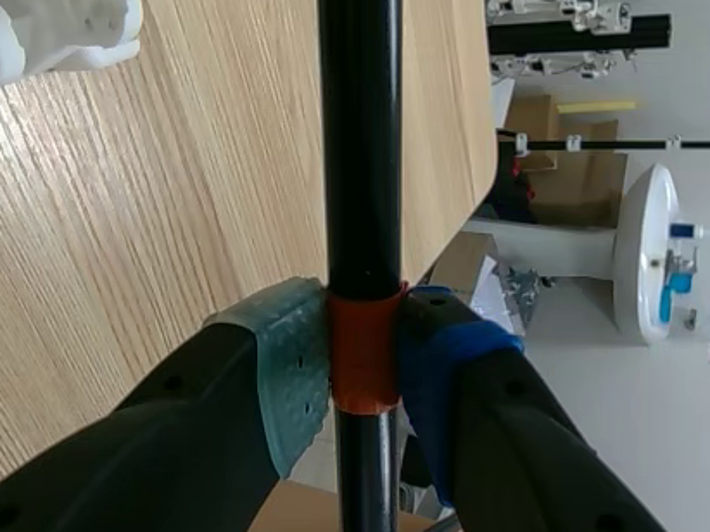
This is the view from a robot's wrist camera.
Question: Range to the point at column 674, row 386 in inches? Tell me briefly.
Answer: 83.1 in, roughly.

Question: How much further from the lens than the point at column 595, row 59 is the point at column 546, row 334 in inches? Answer in a sentence.
Answer: It's 21.6 in farther away.

Question: Relative to the camera, is the black rod @ column 360, row 87 nearer than the point at column 261, row 177?
Answer: Yes

